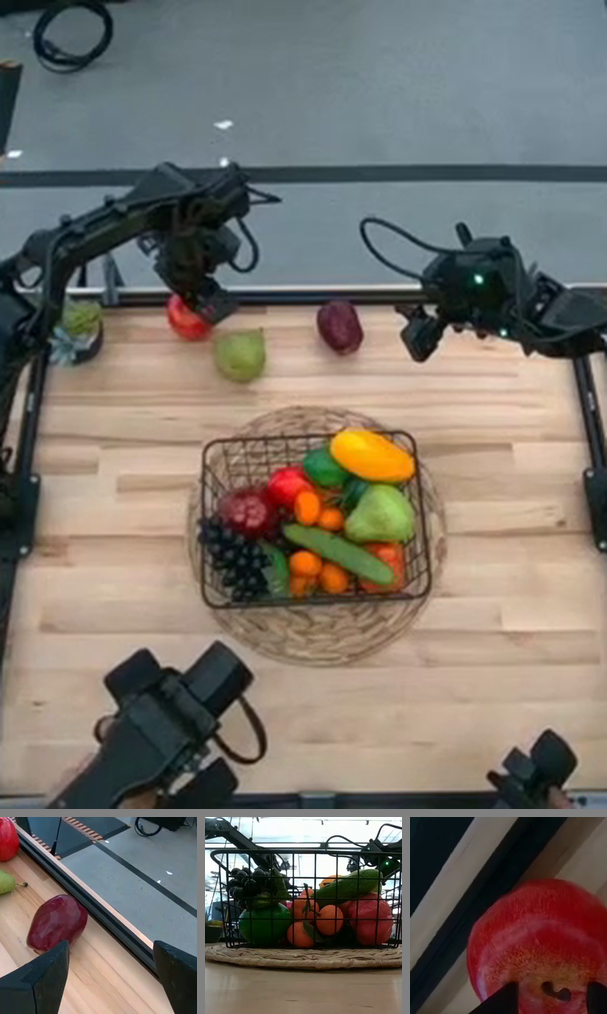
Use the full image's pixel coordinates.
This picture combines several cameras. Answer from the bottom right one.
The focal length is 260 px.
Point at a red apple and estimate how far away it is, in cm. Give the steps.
Position in the image: (544, 952)
Edge pixels: (491, 906), (585, 993)
Size in the image = sqrt((585 - 491)^2 + (993 - 906)^2) = 128 px
Physical size ≈ 5.4 cm
Depth = focal length * physical size / size in the image = 260 * 5.4 / 128 = 11.0 cm
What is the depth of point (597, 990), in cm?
9.6
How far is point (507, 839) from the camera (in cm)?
13.5
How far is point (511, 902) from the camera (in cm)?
10.5
